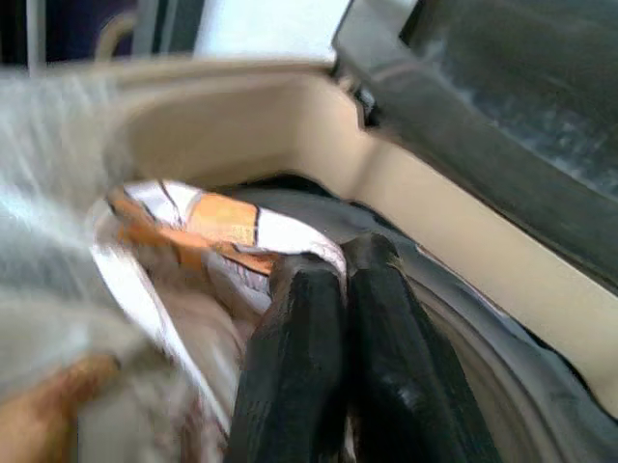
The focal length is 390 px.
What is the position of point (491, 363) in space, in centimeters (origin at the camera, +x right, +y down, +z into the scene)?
(16.6, 12.5, 35.2)

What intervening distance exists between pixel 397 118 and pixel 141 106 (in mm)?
221

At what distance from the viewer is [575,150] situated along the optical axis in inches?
11.36

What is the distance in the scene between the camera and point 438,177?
338 millimetres

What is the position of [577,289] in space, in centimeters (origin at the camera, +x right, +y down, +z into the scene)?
(21.3, 5.0, 30.6)

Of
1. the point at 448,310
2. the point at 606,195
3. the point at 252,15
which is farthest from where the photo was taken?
the point at 252,15

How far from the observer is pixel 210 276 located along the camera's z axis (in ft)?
0.350

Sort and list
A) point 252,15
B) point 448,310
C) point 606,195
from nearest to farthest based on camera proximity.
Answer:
point 606,195 → point 448,310 → point 252,15

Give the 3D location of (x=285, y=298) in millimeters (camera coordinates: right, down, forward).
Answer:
(-5, 13, 70)

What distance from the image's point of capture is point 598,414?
1.059 ft

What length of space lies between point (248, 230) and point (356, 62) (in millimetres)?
301

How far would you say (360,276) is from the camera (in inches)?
2.90

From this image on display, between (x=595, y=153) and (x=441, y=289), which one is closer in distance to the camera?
(x=595, y=153)

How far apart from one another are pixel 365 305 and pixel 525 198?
0.293 meters

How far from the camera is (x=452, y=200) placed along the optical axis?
0.339 metres

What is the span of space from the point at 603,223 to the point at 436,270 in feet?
0.465

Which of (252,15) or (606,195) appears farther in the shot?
(252,15)

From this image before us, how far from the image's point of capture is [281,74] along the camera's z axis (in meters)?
0.325

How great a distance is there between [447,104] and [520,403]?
0.266 m

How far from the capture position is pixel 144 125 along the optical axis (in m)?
0.211

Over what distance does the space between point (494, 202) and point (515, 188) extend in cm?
1.9

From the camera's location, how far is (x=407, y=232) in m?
0.375
